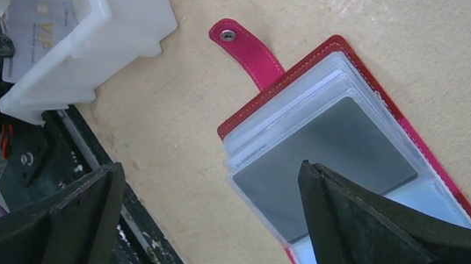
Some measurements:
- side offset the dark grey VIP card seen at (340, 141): Right by 6.7 cm
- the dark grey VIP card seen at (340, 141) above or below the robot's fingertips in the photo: Above
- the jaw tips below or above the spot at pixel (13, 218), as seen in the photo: Above
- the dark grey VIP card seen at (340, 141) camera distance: 19.7 cm
